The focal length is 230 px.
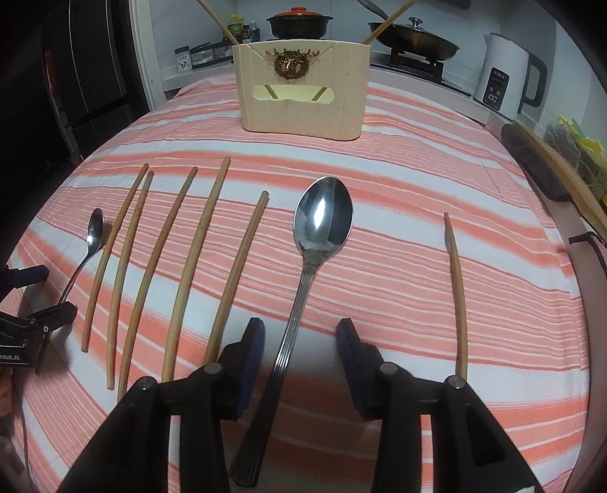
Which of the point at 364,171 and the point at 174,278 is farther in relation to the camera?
the point at 364,171

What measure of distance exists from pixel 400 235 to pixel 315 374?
4.51 inches

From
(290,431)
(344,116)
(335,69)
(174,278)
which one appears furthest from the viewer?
(344,116)

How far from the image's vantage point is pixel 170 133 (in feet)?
0.958

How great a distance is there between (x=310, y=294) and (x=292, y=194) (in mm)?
92

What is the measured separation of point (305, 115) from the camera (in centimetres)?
23.4

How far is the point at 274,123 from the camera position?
0.829ft

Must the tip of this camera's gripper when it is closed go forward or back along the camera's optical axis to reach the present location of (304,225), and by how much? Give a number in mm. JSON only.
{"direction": "forward", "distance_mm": 22}

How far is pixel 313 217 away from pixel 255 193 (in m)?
0.068

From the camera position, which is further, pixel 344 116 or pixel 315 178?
pixel 344 116

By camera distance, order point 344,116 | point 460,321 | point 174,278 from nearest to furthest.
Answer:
point 460,321
point 174,278
point 344,116

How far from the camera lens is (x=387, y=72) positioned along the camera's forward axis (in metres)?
0.392

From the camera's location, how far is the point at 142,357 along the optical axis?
11.0cm

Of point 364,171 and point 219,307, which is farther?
point 364,171

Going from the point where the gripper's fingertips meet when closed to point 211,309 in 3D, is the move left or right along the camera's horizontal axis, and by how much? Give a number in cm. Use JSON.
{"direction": "left", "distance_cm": 5.4}

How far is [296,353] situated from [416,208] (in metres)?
0.153

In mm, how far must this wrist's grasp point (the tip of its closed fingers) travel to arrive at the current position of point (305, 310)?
10

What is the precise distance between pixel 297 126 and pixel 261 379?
26.6 cm

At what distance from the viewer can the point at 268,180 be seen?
0.201 m

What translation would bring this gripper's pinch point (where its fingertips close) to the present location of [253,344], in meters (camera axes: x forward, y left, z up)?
(-0.030, 0.022, 0.000)

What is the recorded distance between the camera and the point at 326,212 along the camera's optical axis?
15.0 cm

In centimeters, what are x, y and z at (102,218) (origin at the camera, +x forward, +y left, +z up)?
(16.3, 19.2, 4.3)

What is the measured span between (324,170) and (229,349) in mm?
180

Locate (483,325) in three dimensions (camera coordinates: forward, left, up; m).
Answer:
(0.118, -0.125, -0.043)

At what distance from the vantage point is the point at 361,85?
0.640 feet

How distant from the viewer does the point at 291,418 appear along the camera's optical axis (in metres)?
0.097

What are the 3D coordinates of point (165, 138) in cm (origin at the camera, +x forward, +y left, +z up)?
(28.1, 20.7, 19.2)
